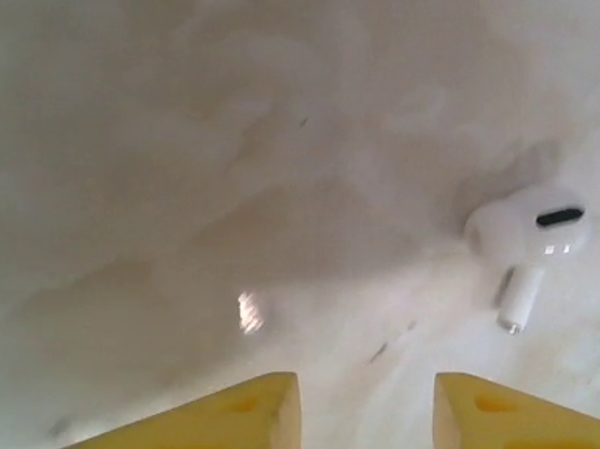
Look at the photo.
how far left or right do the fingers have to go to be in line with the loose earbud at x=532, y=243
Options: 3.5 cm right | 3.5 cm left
3.5 cm right
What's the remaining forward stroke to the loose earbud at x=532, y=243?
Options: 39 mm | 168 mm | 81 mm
39 mm
